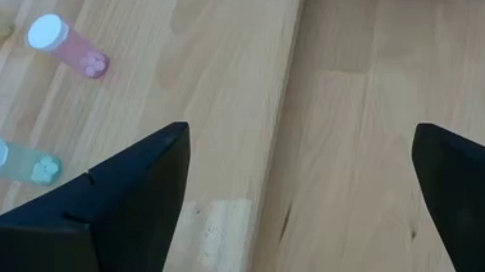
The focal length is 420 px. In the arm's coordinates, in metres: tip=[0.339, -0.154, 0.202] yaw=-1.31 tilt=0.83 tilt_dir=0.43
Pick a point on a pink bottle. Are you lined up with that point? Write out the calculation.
Pink bottle: at (55, 38)
Spot straight below the gripper: (331, 234)
Gap right in the image: about -0.175 m
Gap up in the image: about 0.118 m
Image right, in the arm's axes = (cos(yaw), sin(yaw)) = (cos(-1.31), sin(-1.31)) = (0.258, -0.966)
Image up, in the arm's axes = (-sin(yaw), cos(yaw)) = (0.966, 0.258)
Move = gap right * image right + gap up * image up = -0.175 * (0.258, -0.966) + 0.118 * (0.966, 0.258) = (0.069, 0.199) m
Goal = tip + move = (0.339, -0.154) + (0.069, 0.199) = (0.408, 0.045) m
Length of the move = sqrt(0.069^2 + 0.199^2) = 0.211 m
Lined up (within 0.02 m)? 0.211 >= 0.02, so no
